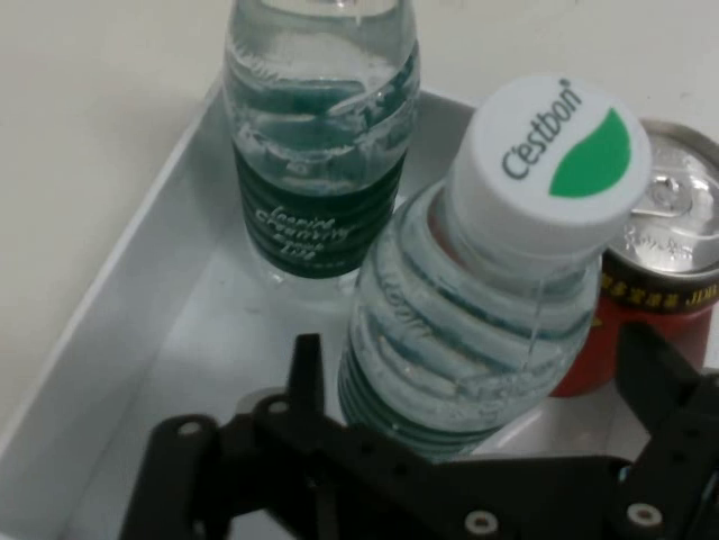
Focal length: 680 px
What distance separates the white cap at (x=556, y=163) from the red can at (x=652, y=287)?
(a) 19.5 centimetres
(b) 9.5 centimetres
b
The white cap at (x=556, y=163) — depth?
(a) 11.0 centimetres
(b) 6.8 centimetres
a
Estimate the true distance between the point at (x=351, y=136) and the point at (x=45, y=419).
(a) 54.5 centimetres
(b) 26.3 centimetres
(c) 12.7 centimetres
c
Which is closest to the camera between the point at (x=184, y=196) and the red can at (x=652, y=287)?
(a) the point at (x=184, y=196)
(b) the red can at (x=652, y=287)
b
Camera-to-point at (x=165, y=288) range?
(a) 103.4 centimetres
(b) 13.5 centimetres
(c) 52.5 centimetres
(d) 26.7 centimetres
d
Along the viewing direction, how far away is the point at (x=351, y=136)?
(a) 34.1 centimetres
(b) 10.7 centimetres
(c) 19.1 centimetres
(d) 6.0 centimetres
c
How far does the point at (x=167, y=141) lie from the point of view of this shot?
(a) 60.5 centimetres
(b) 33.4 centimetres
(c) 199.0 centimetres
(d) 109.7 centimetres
b
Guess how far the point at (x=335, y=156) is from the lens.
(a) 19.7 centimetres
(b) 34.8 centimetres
a
